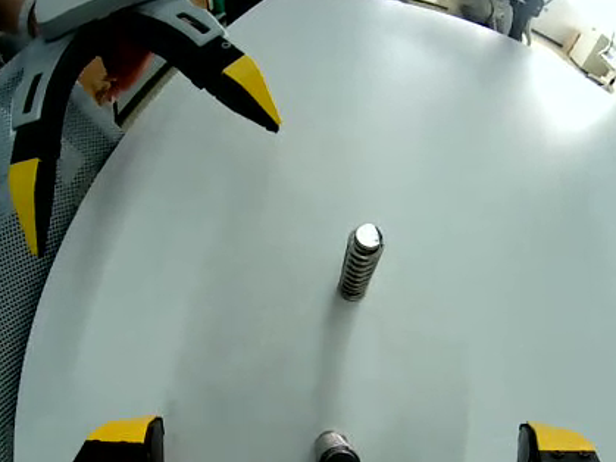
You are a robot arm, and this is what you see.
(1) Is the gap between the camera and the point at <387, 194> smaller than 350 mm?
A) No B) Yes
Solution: B
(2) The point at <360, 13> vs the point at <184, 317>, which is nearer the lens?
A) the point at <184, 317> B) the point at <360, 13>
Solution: A
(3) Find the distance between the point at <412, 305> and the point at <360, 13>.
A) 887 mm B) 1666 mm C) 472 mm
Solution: C
